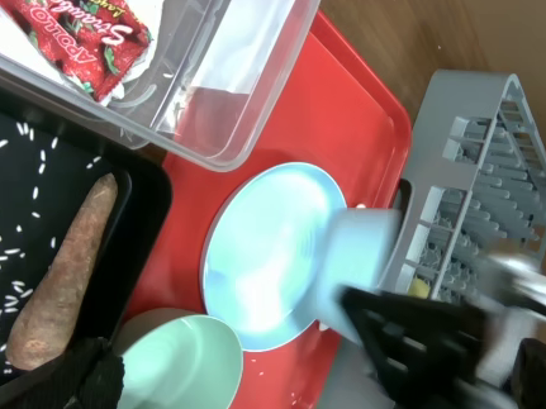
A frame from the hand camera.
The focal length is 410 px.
quick q: point column 221, row 253 under 20 centimetres from the cam? Yes or no?
=> no
Given point column 513, row 296 and point column 180, row 34, return the one closer to the camera.
=> point column 513, row 296
Estimate the real-world distance between point column 180, row 34 and point column 474, row 106. I need it in cm. Round it.
=> approximately 36 centimetres
